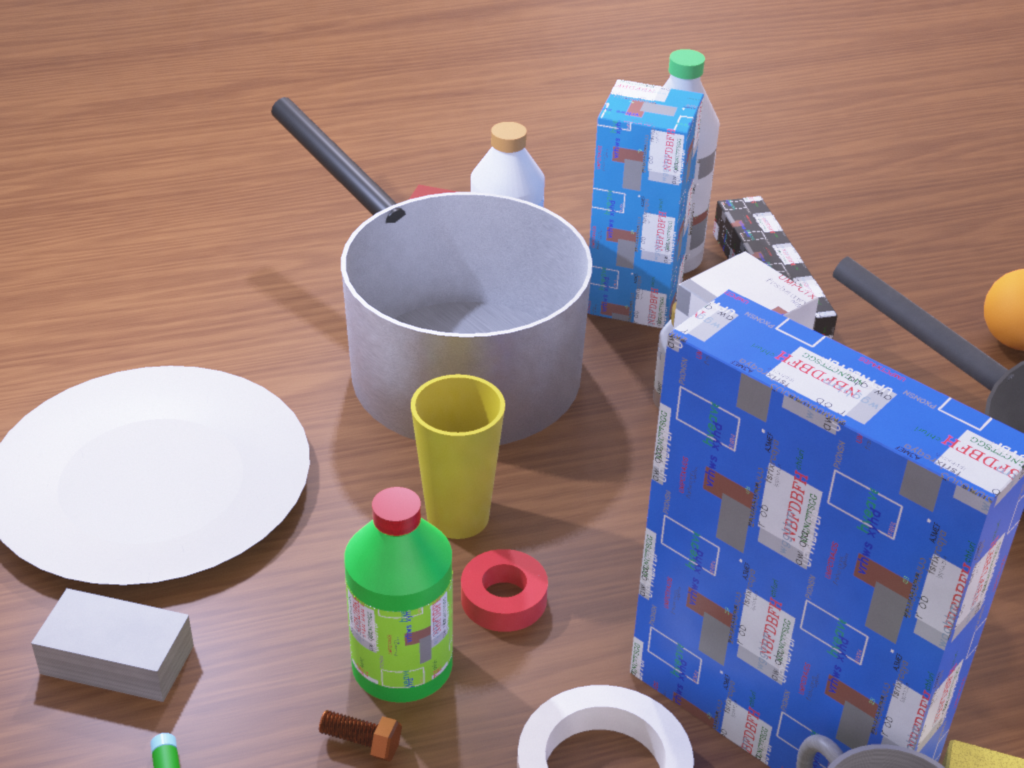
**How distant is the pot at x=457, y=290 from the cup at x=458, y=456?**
Roughly 308 millimeters.

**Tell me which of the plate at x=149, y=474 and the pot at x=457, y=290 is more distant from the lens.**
The pot is farther.

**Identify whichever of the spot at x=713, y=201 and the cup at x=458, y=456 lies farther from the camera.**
It's the spot at x=713, y=201.

